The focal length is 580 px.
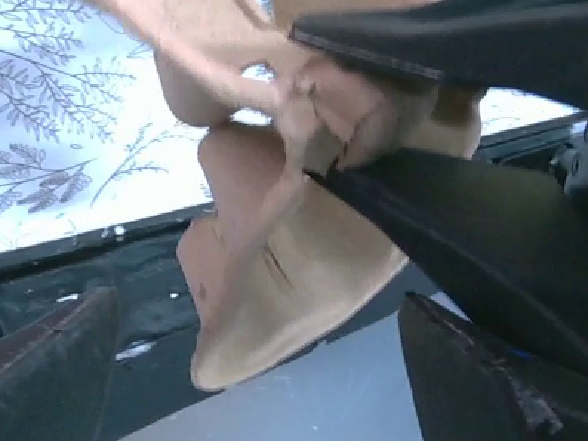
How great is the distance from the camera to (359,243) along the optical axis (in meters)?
0.203

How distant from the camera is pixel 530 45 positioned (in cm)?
10.0

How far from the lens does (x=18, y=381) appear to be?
8.6cm

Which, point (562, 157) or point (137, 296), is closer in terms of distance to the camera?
point (137, 296)

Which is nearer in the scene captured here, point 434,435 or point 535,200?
point 434,435

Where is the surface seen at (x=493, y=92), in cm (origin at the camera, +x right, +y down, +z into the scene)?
(16.5, -10.6, 49.0)

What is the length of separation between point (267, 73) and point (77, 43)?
6.93 inches

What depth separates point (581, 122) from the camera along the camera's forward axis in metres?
0.581

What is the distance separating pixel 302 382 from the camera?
0.435 metres

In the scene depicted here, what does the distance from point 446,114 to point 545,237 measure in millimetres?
59

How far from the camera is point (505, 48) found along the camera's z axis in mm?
104

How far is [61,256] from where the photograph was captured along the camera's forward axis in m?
0.300

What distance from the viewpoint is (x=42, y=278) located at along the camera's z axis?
0.974 feet

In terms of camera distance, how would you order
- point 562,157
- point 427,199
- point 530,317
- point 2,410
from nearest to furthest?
point 2,410
point 530,317
point 427,199
point 562,157

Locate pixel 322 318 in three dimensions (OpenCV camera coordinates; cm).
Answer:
(1.0, 3.5, 20.5)

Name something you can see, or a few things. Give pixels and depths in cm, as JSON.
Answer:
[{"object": "cup carrier", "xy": [307, 259], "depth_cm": 20.6}]

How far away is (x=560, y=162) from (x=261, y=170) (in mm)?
494

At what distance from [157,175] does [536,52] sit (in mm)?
249
